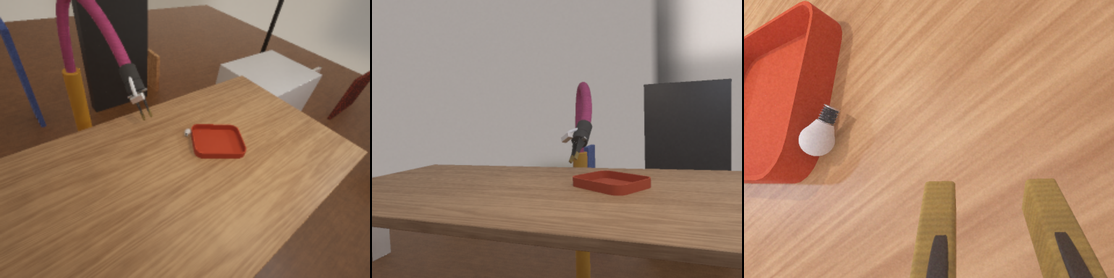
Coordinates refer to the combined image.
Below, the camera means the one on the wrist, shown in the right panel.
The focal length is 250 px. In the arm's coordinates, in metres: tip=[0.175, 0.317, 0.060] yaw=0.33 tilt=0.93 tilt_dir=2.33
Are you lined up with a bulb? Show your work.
Bulb: at (820, 133)
Where the gripper would land, going straight down: (1026, 200)
Gap right in the image ~ -0.155 m
Gap up in the image ~ 0.059 m
Image right, in the arm's axes = (cos(yaw), sin(yaw)) = (cos(0.33), sin(0.33)) = (0.946, 0.324)
Image up, in the arm's axes = (-sin(yaw), cos(yaw)) = (-0.324, 0.946)
Move = gap right * image right + gap up * image up = -0.155 * (0.946, 0.324) + 0.059 * (-0.324, 0.946) = (-0.166, 0.006) m
New position = tip + move = (0.175, 0.317) + (-0.166, 0.006) = (0.009, 0.323) m
Distance to move = sqrt((-0.166)**2 + 0.006**2) = 0.166 m
Lined up (within 0.02 m)? 0.166 >= 0.02, so no
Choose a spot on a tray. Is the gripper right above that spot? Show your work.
Tray: at (765, 100)
Where the gripper would land, going straight down: (1026, 200)
Gap right in the image ~ -0.302 m
Gap up in the image ~ 0.132 m
Image right, in the arm's axes = (cos(yaw), sin(yaw)) = (cos(0.33), sin(0.33)) = (0.946, 0.324)
Image up, in the arm's axes = (-sin(yaw), cos(yaw)) = (-0.324, 0.946)
Move = gap right * image right + gap up * image up = -0.302 * (0.946, 0.324) + 0.132 * (-0.324, 0.946) = (-0.328, 0.027) m
New position = tip + move = (0.175, 0.317) + (-0.328, 0.027) = (-0.153, 0.344) m
Distance to move = sqrt((-0.328)**2 + 0.027**2) = 0.329 m
Lined up (within 0.02 m)? 0.329 >= 0.02, so no
